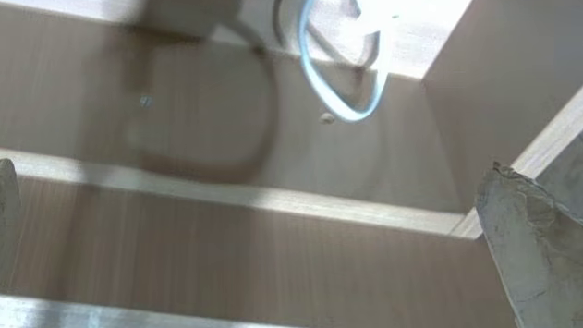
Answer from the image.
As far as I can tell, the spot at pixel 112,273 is 28 centimetres from the camera.
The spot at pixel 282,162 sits 35 centimetres from the camera.
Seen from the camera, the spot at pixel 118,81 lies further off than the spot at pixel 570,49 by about 5 centimetres.
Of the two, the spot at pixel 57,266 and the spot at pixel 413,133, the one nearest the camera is the spot at pixel 57,266.
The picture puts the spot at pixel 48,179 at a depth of 30 centimetres.
